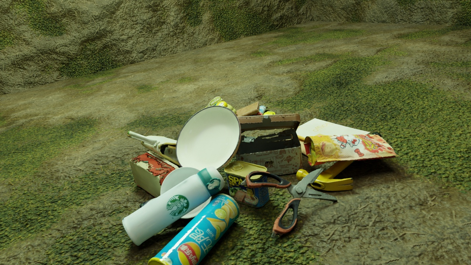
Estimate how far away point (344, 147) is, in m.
0.811
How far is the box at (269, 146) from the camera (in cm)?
91.9
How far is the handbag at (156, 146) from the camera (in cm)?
95.7
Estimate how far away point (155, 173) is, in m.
0.849
